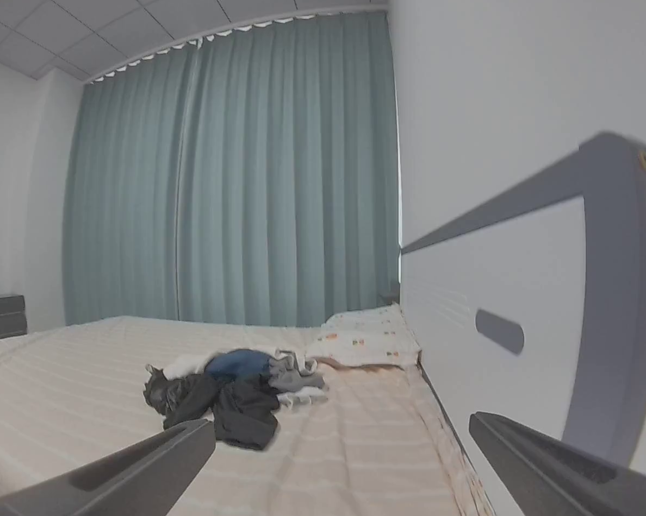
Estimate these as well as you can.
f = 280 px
Question: Which lies at the greater depth: pixel (x=199, y=50) or pixel (x=324, y=460)?
Answer: Pixel (x=199, y=50).

Question: Which lies at the greater depth: pixel (x=173, y=159) or pixel (x=233, y=327)?
Answer: Pixel (x=173, y=159).

Question: Which lies at the greater depth: pixel (x=241, y=491) or pixel (x=97, y=191)?
Answer: Pixel (x=97, y=191).

Question: How far back from the lens is pixel (x=329, y=309)?
Answer: Approximately 1.99 m.

Question: Taking depth into account, what's the distance between pixel (x=97, y=191) and pixel (x=329, y=309)?
Answer: Approximately 2.53 m.

